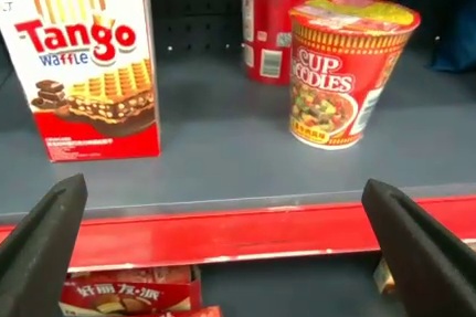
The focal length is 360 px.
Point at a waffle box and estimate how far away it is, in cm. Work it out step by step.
Pixel: (93, 77)
Endpoints: (19, 81), (155, 73)
Size in the image = sqrt((155 - 19)^2 + (81 - 73)^2) = 136 px
Actual size ≈ 10.0 cm
Depth = focal length * actual size / size in the image = 360 * 10.0 / 136 = 26.5 cm
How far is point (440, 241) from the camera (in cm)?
9.3
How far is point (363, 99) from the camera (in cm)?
28.8
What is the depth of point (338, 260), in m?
0.75
